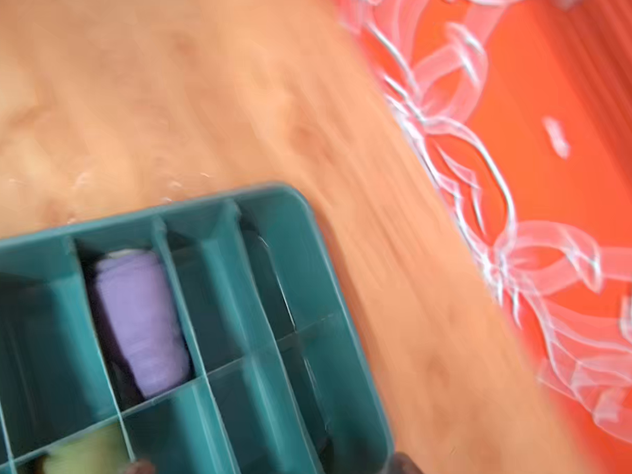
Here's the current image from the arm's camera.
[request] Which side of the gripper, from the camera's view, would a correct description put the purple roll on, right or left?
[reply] left
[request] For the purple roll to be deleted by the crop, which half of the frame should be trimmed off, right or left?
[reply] left
